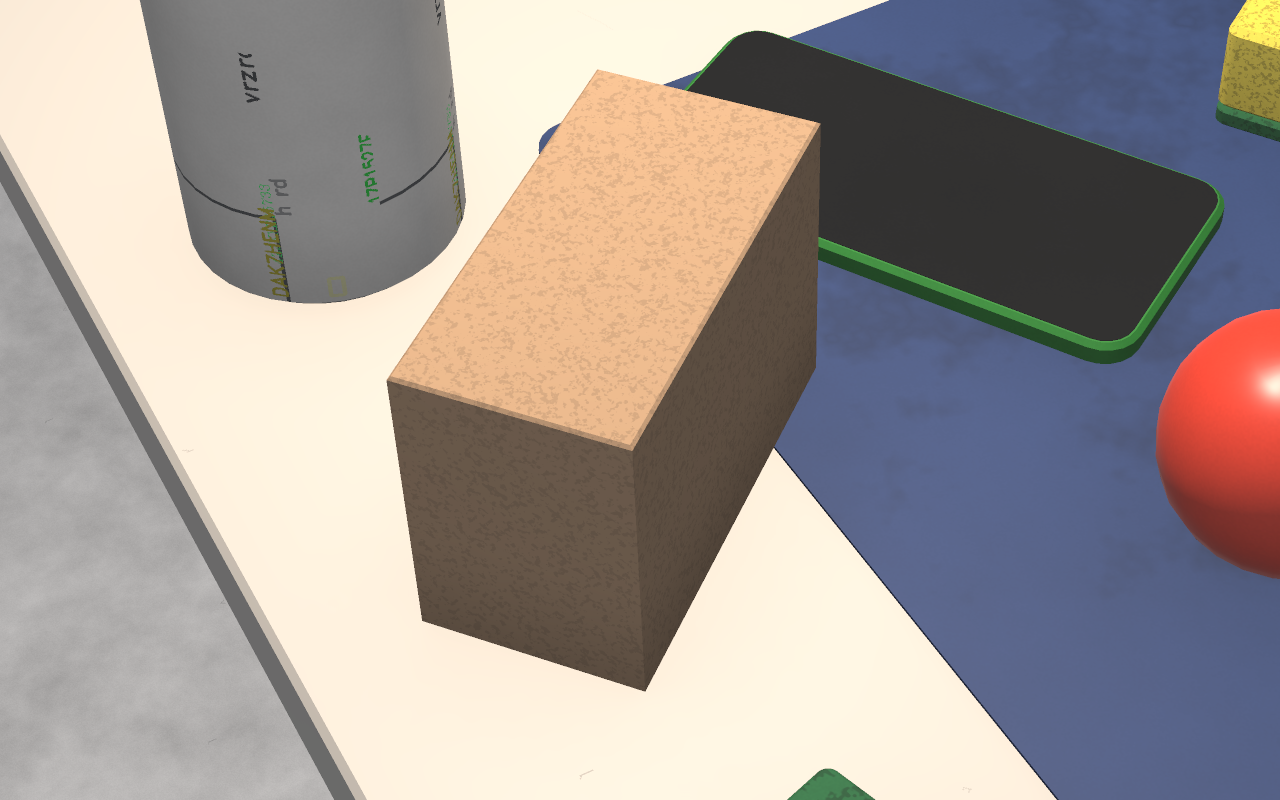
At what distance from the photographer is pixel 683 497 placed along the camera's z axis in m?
0.61

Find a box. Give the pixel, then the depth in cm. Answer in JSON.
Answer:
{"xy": [611, 375], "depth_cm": 57.8}

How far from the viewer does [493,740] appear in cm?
61.8

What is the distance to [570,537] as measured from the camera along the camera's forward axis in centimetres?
59.4

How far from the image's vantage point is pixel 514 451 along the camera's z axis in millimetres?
580

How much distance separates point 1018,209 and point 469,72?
175mm

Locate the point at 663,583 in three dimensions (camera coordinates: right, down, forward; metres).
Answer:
(0.005, 0.043, 0.614)

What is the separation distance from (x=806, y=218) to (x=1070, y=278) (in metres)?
0.10

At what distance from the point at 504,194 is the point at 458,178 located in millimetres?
29

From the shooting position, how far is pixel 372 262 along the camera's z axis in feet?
2.33

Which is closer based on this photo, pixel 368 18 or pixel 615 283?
pixel 615 283

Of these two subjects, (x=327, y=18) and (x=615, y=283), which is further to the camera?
(x=327, y=18)

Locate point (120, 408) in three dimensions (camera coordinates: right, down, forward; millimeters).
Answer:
(-371, 6, 1873)

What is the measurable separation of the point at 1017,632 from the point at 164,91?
0.26m

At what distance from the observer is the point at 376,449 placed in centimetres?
68.4

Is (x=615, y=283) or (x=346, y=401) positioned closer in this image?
(x=615, y=283)

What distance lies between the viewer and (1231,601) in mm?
638

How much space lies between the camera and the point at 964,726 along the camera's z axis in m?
0.62
